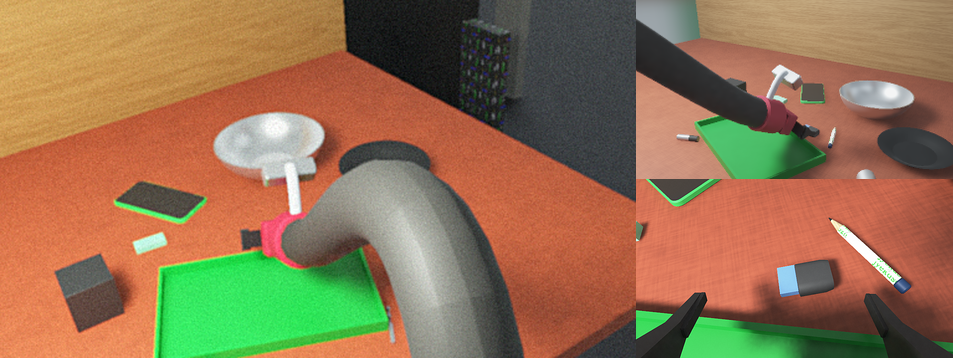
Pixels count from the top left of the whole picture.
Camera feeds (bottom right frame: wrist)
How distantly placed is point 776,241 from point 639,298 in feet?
0.426

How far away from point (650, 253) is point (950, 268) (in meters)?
0.270

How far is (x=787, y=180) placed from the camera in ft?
0.750

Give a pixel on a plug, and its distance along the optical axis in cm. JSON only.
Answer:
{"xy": [805, 278], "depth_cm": 14.9}

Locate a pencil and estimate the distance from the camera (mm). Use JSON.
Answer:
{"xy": [872, 258], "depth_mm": 160}

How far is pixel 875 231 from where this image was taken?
0.597 feet

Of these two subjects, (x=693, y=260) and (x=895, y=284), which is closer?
(x=895, y=284)

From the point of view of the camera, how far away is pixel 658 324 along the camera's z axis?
15.9 centimetres

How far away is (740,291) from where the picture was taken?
168 mm

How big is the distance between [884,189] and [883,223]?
0.045 m

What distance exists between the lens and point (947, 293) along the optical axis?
149mm

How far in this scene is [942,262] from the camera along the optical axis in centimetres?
16.0

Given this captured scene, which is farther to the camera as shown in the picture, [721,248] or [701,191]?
[701,191]

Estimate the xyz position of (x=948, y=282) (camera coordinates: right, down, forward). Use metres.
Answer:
(0.117, 0.011, 0.152)

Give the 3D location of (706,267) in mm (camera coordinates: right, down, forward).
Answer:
(-80, -1, 183)

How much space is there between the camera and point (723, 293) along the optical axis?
16.9 cm

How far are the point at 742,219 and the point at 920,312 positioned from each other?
178mm

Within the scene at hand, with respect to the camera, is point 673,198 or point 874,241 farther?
point 673,198

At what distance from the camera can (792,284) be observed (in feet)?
0.495
